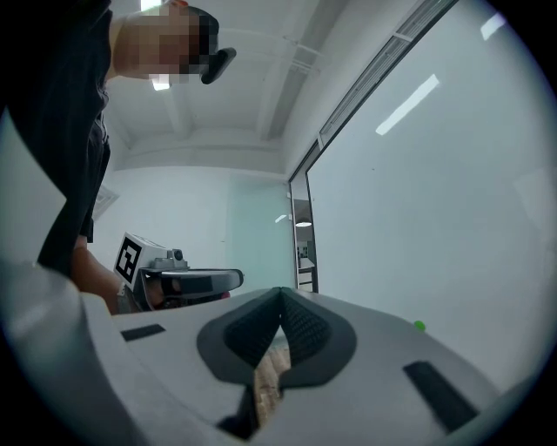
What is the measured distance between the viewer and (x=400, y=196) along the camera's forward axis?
268mm

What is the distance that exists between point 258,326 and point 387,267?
1.293 feet

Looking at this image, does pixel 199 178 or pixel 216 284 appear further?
pixel 199 178

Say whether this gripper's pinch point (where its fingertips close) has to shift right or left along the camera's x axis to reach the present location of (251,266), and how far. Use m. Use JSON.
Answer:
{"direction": "left", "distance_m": 0.372}

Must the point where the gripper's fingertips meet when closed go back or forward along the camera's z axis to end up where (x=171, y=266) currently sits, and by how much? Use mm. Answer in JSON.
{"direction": "forward", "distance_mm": 65}

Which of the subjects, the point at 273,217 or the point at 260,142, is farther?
the point at 260,142

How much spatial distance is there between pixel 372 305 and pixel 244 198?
177.7 cm

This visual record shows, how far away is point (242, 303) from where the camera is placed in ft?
0.248

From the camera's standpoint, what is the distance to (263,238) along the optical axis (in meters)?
1.747

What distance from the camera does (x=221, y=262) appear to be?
5.073 ft

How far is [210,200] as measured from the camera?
1.666m

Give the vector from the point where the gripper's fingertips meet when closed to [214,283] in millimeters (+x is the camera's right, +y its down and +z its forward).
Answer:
(-78, 26, 43)

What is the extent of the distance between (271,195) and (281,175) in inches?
17.30

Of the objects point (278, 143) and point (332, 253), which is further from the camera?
point (278, 143)

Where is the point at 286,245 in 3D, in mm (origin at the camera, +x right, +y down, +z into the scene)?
(89, 318, 1819)

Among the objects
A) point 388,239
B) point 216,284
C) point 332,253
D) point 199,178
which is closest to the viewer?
point 216,284

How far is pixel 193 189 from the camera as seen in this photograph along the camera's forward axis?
1636 millimetres

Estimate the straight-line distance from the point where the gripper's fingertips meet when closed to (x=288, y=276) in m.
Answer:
1.774

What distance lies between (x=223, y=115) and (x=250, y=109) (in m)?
0.492

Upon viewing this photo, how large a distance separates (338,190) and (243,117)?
2454mm

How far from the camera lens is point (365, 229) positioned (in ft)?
1.263

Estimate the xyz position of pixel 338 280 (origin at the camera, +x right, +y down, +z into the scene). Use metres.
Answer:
(0.244, 0.240, 0.496)

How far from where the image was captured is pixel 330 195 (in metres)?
0.573

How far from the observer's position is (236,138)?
2.145m

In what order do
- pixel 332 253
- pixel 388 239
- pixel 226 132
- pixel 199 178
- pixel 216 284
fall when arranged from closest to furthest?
pixel 216 284 < pixel 388 239 < pixel 332 253 < pixel 199 178 < pixel 226 132

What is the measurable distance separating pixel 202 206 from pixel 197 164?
821mm

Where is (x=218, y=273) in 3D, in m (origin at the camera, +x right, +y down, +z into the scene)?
(-0.081, 0.067, 0.155)
